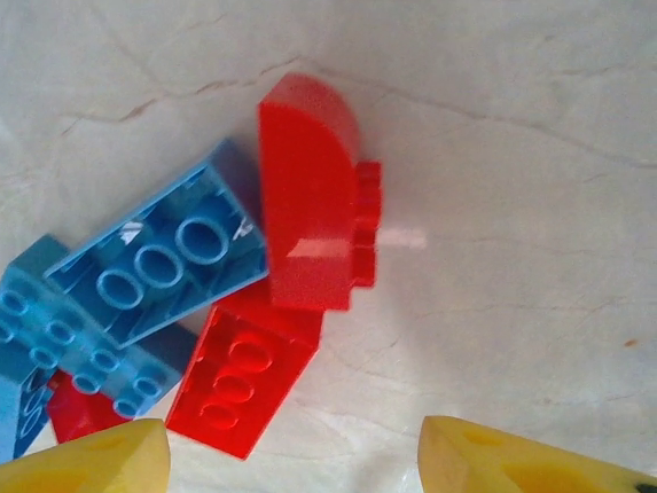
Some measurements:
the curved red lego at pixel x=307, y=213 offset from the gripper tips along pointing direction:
2.1 centimetres
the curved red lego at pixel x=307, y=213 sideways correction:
right 0.3 centimetres
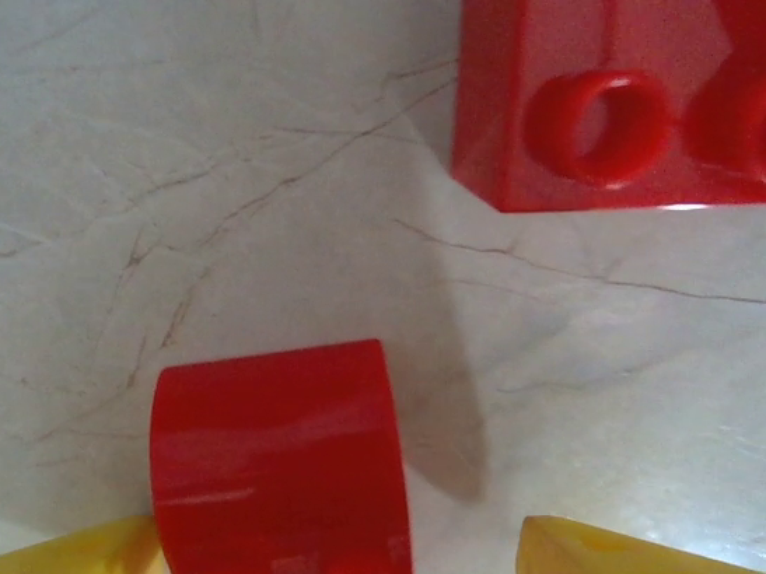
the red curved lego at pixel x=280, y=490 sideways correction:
left 0.7 centimetres
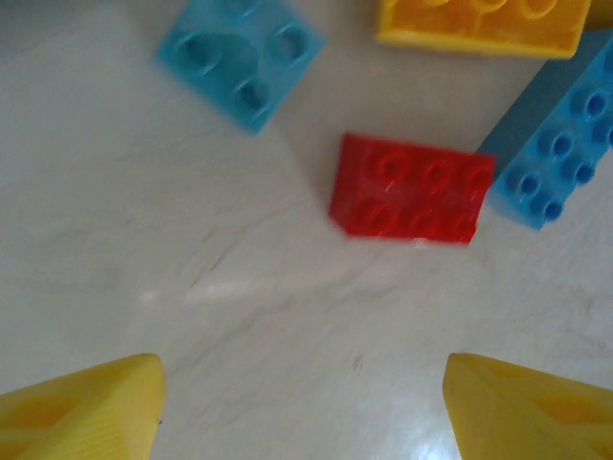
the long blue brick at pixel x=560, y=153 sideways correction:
right 8.8 centimetres
